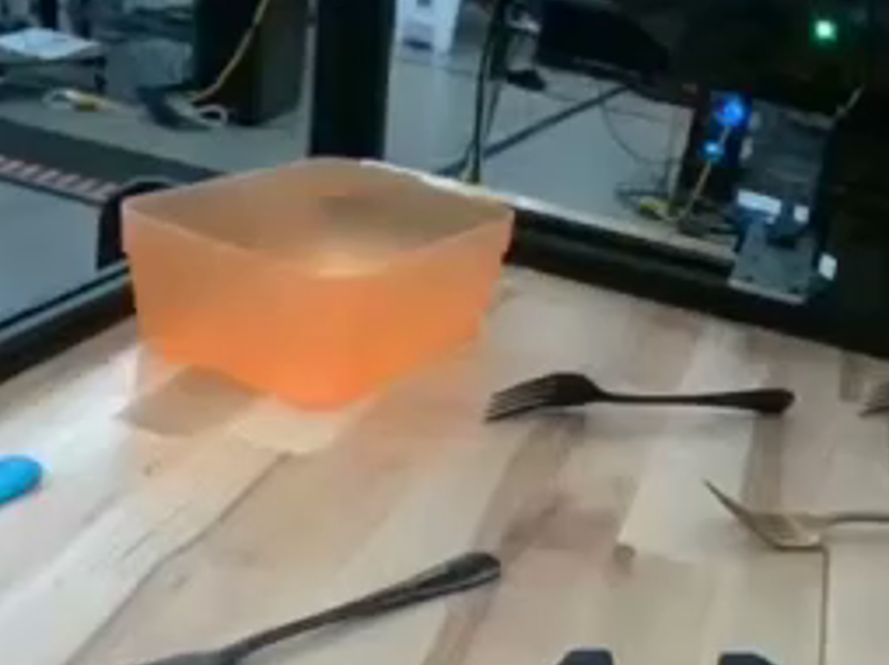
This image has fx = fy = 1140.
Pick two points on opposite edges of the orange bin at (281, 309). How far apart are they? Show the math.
Actual span ≈ 18.8 cm
Edges: (134, 285), (495, 285)
Span in pixels = 495 − 134 = 361 px
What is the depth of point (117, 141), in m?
3.76
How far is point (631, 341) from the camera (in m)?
0.67
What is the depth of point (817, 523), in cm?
50.8
